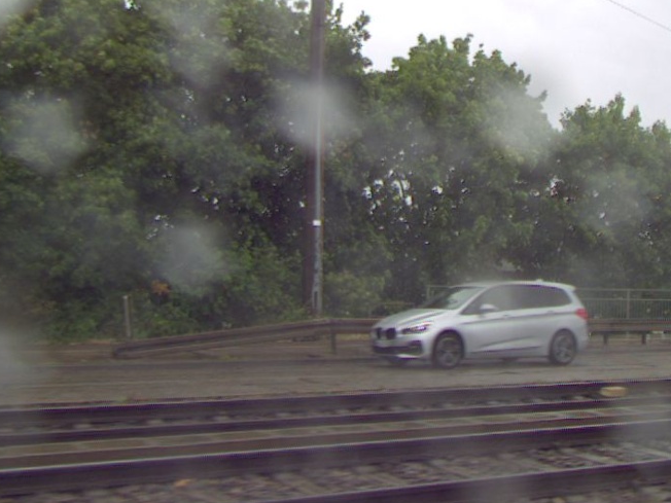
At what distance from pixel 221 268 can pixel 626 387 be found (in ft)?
42.4

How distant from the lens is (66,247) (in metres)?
22.2

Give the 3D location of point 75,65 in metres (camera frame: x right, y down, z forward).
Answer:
(-6.31, -4.34, 24.82)

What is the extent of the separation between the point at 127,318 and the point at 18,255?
14.1ft

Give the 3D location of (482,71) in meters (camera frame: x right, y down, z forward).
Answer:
(4.46, -5.24, 30.72)

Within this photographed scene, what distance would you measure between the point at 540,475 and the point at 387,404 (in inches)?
147

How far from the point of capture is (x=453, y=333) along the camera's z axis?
18539mm

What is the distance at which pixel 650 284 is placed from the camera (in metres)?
33.4

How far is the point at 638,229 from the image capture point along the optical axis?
3290cm

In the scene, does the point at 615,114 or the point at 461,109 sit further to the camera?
the point at 615,114

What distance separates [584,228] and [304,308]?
11.3m

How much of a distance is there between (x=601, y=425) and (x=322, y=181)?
18070 mm

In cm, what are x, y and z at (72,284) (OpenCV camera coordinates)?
(-570, 70, 2208)

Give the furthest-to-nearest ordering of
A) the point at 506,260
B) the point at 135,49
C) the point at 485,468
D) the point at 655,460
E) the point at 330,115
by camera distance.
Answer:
the point at 506,260, the point at 330,115, the point at 135,49, the point at 655,460, the point at 485,468

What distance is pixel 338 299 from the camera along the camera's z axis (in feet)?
87.6

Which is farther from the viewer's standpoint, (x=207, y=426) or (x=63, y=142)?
(x=63, y=142)

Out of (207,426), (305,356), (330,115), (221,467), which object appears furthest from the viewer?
(330,115)

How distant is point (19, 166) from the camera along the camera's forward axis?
2110 centimetres

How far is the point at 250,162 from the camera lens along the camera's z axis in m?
25.6

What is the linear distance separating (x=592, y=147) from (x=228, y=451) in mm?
26269

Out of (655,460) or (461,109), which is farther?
(461,109)

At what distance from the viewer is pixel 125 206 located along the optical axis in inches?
934

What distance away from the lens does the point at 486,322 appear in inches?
739
